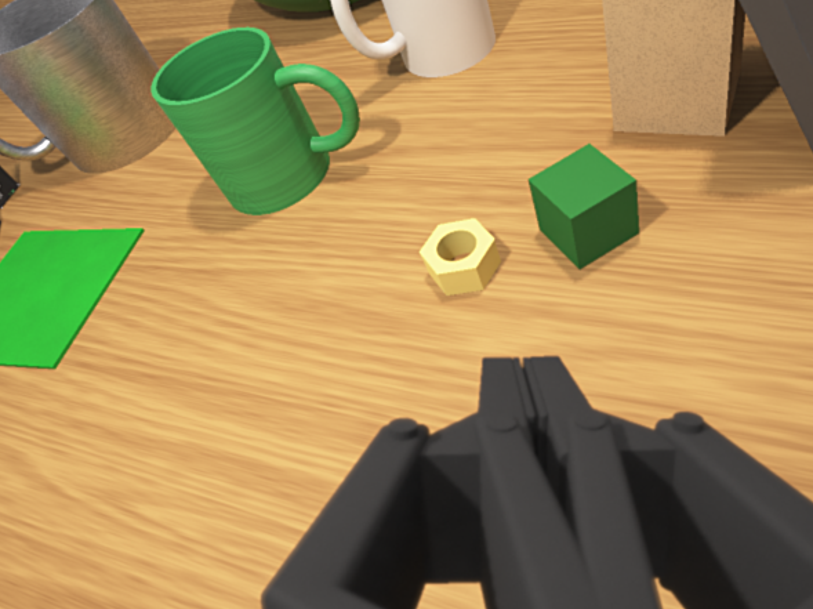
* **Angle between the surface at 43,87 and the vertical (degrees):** 1
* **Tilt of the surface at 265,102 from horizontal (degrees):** 90
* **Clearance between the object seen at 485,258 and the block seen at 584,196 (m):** 0.026
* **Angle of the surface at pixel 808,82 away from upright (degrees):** 0
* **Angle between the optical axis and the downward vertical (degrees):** 42
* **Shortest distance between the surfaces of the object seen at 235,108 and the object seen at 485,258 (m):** 0.090
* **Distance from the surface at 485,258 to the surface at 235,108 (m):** 0.155
